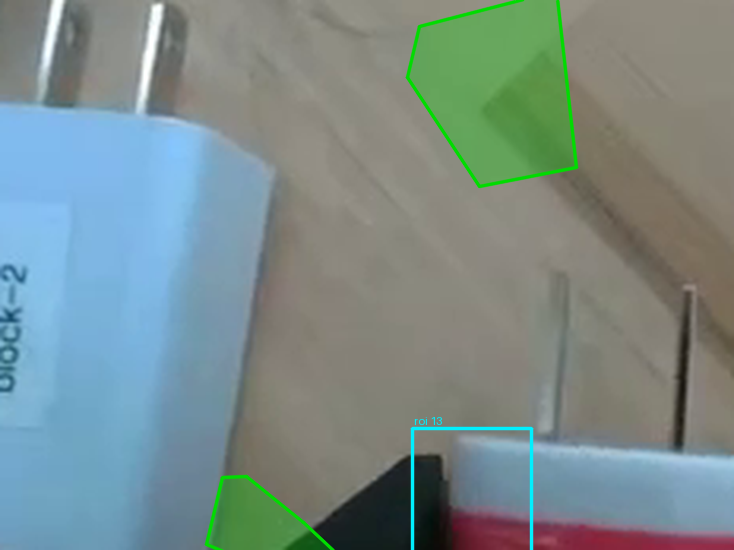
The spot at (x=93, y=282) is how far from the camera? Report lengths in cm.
10.8 cm
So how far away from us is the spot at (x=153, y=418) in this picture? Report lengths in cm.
10.7 cm
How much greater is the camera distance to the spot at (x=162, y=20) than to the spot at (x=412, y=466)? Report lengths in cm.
3.8 cm
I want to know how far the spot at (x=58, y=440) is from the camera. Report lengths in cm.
10.7 cm
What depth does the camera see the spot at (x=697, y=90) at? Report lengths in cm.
11.6 cm
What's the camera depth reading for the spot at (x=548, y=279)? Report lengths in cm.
11.9 cm
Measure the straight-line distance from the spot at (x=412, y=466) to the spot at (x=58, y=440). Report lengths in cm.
3.6 cm
